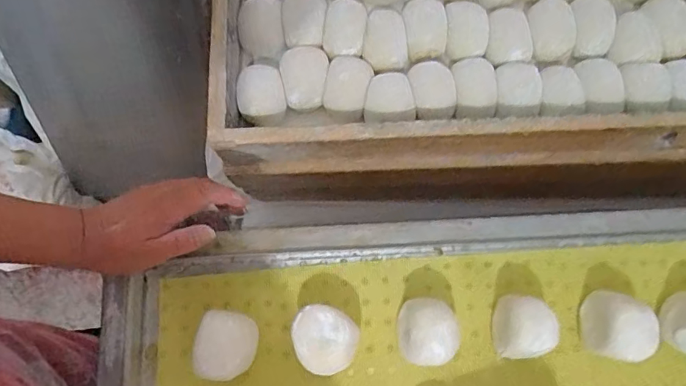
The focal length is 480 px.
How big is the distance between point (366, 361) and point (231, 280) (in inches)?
6.01

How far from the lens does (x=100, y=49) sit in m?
1.007

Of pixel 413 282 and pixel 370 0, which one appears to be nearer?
pixel 413 282

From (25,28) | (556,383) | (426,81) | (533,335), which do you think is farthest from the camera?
(25,28)

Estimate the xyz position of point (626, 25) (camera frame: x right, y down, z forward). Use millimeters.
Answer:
(333, -197, 564)

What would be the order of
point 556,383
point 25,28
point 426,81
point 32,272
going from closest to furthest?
1. point 556,383
2. point 426,81
3. point 25,28
4. point 32,272

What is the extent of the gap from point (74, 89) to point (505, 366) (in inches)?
41.03

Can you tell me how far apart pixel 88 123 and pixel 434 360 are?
1.039 m

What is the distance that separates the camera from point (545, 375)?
1.483ft

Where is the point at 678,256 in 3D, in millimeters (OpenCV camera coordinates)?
(335, 63, 480)

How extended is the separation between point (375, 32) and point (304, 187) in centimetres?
21.0

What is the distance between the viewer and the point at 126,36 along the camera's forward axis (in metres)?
0.992

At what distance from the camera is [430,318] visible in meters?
0.415

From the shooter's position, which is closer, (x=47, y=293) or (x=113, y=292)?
(x=113, y=292)

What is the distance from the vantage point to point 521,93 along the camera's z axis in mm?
540

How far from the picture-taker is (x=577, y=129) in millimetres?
494

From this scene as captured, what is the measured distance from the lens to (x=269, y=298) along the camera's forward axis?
47.1cm

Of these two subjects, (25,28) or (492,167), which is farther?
(25,28)

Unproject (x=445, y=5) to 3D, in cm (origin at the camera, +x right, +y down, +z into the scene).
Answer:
(12.4, -22.7, 58.4)

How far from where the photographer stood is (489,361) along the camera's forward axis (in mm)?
457

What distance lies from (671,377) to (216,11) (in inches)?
22.95

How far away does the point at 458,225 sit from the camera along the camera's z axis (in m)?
0.440

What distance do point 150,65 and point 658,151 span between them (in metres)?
0.966
